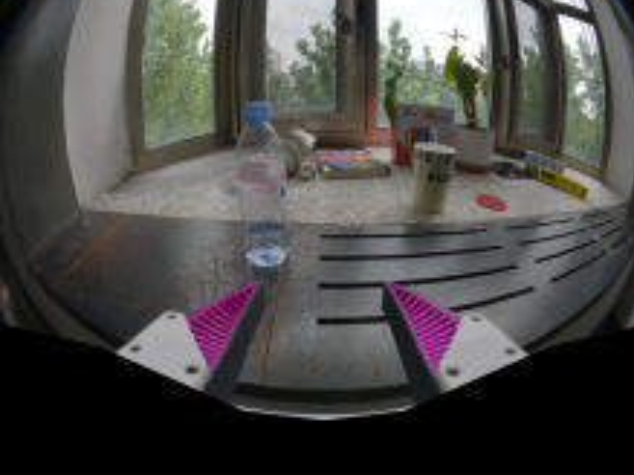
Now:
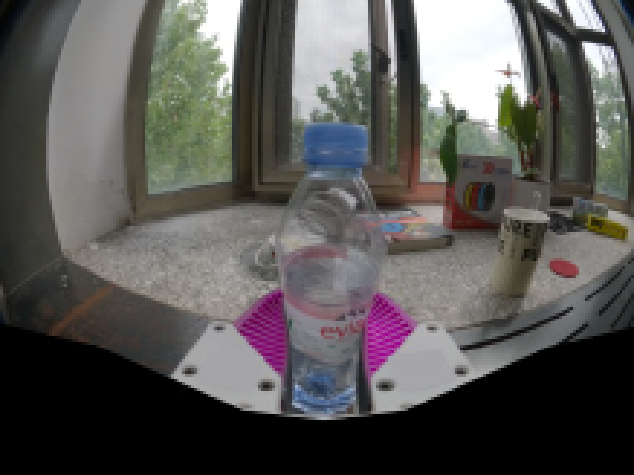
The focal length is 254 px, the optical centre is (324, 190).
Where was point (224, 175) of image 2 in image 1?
[207, 128]
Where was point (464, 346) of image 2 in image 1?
[371, 234]
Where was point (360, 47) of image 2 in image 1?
[327, 12]
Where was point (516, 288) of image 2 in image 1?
[429, 205]
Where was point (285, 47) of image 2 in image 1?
[258, 16]
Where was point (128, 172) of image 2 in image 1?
[130, 132]
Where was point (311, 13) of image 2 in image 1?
out of view
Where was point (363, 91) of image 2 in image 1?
[326, 50]
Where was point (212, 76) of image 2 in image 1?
[196, 46]
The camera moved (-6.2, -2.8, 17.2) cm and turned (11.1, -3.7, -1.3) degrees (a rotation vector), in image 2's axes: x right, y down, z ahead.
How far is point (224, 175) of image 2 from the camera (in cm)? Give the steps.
In image 1: (207, 128)
Lens distortion: too large to triangulate
Estimated depth ≈ 93.2 cm
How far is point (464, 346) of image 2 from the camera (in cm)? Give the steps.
In image 1: (371, 234)
Lens distortion: too large to triangulate
Estimated depth ≈ 21.9 cm
